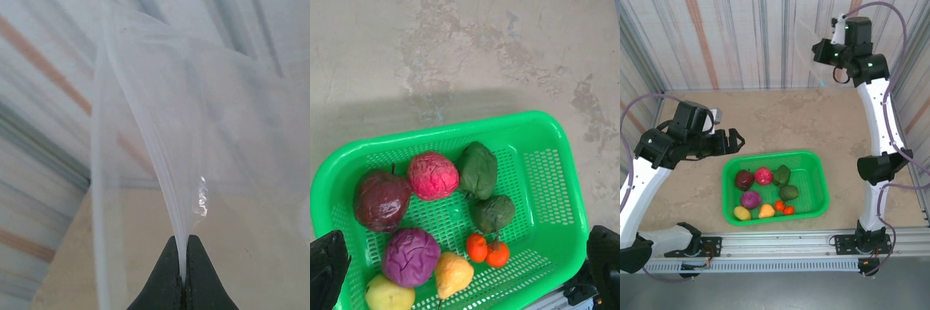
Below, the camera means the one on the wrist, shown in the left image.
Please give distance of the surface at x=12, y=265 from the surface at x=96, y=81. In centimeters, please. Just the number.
58.4

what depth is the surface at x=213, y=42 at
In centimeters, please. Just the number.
33.9

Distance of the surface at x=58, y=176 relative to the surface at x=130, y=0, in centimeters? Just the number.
66.2

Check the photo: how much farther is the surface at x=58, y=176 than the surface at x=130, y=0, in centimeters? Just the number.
55.0

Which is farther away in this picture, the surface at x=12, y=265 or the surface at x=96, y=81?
surface at x=12, y=265

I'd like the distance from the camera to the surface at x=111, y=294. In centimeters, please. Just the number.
60.0

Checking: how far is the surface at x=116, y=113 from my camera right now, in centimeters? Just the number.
57.1

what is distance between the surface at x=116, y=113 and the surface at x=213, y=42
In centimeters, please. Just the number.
28.1

